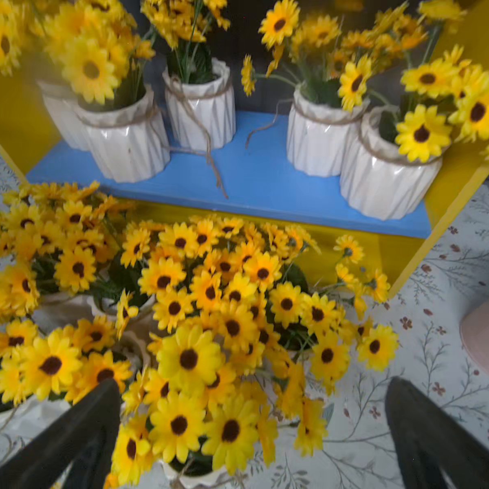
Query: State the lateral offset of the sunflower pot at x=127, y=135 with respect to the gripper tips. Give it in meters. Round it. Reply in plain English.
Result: Seen from the wrist camera, the sunflower pot at x=127, y=135 is offset from the fingertips by 0.15 meters left.
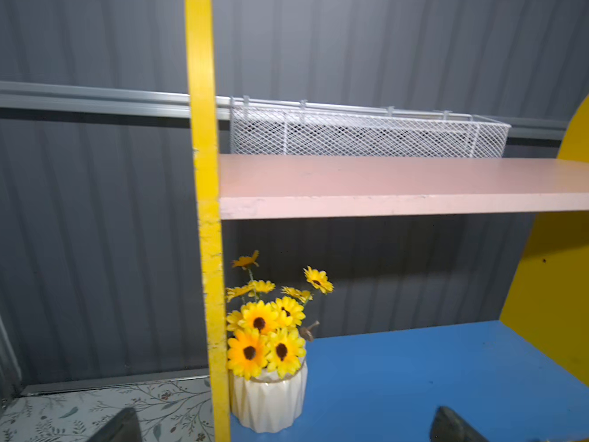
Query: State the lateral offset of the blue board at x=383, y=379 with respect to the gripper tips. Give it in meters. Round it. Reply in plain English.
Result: Seen from the wrist camera, the blue board at x=383, y=379 is offset from the fingertips by 0.14 meters right.
